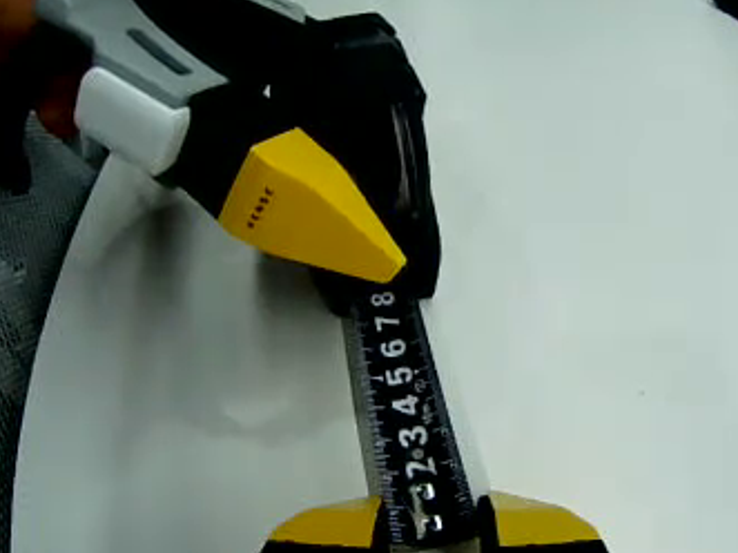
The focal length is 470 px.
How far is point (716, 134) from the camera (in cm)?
22.7
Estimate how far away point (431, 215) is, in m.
0.146
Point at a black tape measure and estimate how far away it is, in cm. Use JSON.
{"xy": [409, 435], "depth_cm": 12.4}
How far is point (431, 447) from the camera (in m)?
0.122
